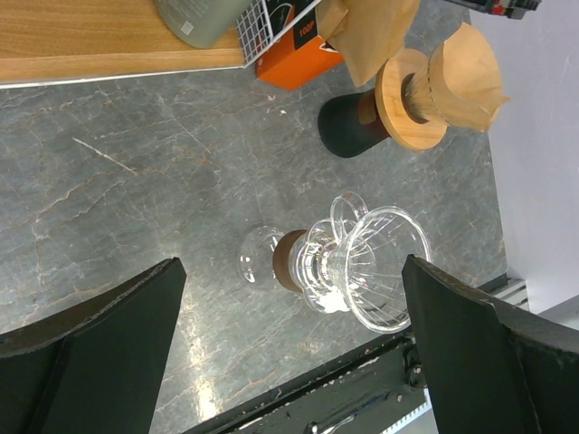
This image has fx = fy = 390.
Operator: Do you think the spot at column 430, row 343 or the spot at column 213, row 351 is closer to the camera?
Robot: The spot at column 430, row 343
Operator: Which one is closer up, the spot at column 153, row 231 or the spot at column 473, row 335?
Robot: The spot at column 473, row 335
Operator: Depth to the spot at column 421, row 224, please. In inches, please.
Robot: 26.4 inches
Operator: Quick one: depth of the spot at column 241, row 99, in inches?
Robot: 19.5 inches
Operator: Along the viewing direction, how far away is the spot at column 147, row 141, in inches?
Robot: 17.0 inches
Operator: How much is the distance from the spot at column 430, row 343 to the spot at column 213, row 351, in inches?
Robot: 15.1 inches
